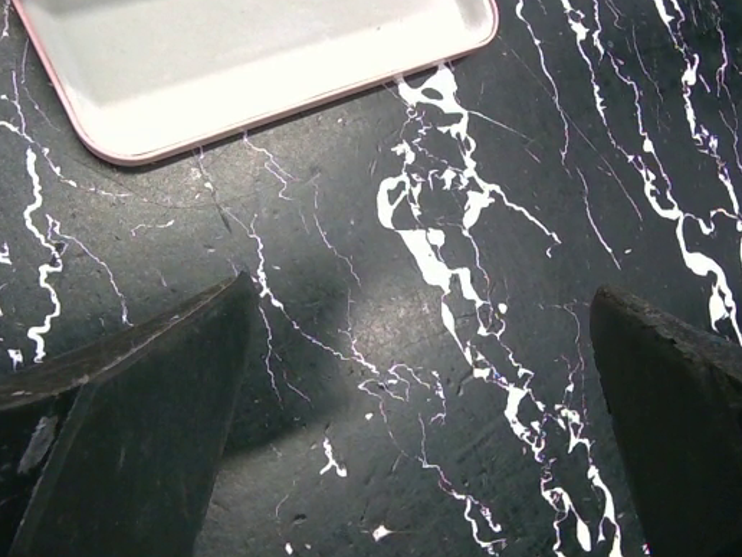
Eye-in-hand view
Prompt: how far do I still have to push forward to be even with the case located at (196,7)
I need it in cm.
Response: 10 centimeters forward.

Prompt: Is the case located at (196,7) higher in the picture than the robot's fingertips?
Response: Yes.

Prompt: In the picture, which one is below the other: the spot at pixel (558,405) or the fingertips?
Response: In the picture, the spot at pixel (558,405) is below the fingertips.

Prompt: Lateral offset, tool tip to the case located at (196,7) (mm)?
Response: Estimate: 78 millimeters to the left.

